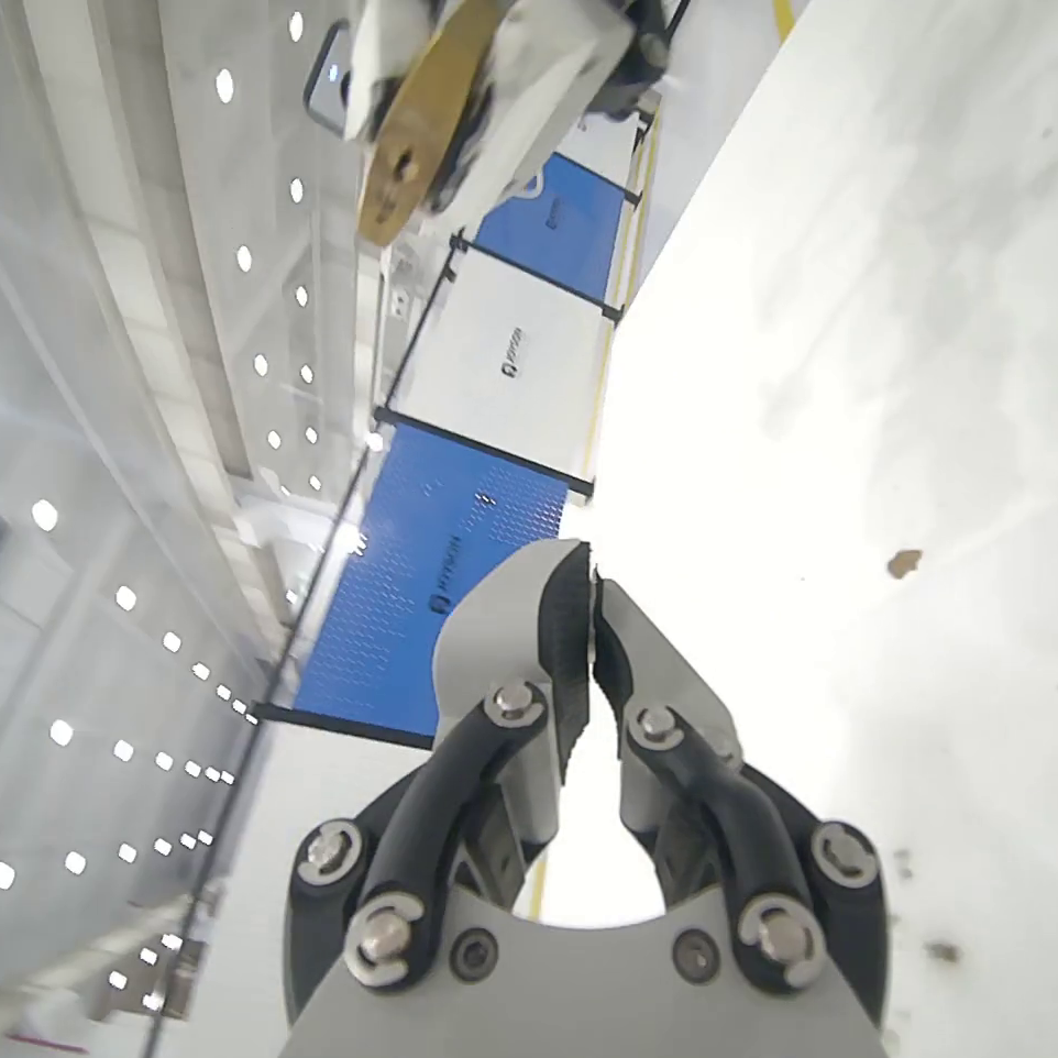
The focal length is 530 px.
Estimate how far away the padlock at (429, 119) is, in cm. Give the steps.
Actual size ≈ 1.3 cm
Edges: (393, 103), (459, 133)
Size in the image = √((459 - 393)² + (133 - 103)²) = 72 px
Distance = focal length × actual size / size in the image = 530 × 1.3 / 72 = 9.6 cm
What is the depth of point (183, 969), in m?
1.721
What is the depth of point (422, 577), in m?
2.335
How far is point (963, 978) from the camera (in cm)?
13.4
